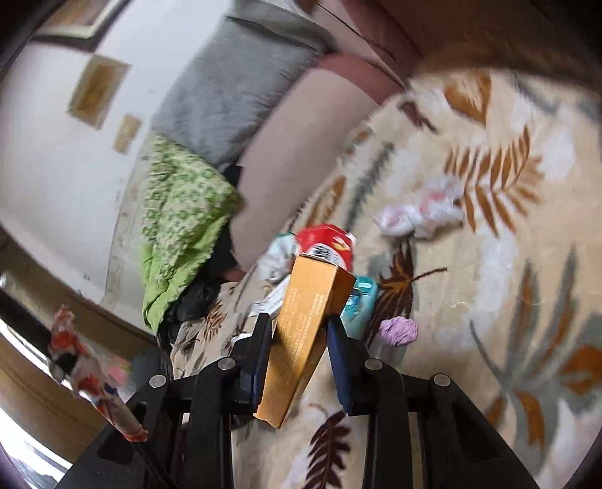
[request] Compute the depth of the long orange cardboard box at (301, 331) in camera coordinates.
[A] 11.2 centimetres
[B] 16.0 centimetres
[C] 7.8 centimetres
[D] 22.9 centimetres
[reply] [A]
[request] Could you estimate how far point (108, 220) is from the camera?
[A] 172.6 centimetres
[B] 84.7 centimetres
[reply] [B]
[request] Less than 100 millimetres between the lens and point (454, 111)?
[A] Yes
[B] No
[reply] [B]
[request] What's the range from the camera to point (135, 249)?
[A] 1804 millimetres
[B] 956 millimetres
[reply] [B]
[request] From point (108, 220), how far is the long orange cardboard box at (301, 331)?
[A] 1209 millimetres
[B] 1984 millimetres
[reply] [A]
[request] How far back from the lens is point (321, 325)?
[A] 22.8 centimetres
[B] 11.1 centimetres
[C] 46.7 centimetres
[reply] [B]
